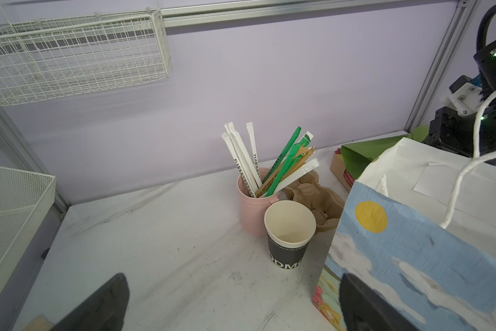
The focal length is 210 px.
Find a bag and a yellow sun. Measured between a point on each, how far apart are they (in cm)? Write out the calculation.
Bag: pixel (459, 279), depth ~ 16.0 cm
Yellow sun: pixel (371, 215), depth ~ 20.6 cm
Offset in the image plane ~ 5.2 cm
Depth offset = 20.6 - 16.0 = 4.6 cm
Distance = sqrt(offset in the image plane**2 + depth offset**2) = sqrt(5.2**2 + 4.6**2) = 6.9 cm
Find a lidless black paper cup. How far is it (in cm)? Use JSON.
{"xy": [290, 224], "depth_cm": 42.5}
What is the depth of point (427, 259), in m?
0.18
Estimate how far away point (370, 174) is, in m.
0.24
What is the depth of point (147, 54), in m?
0.46
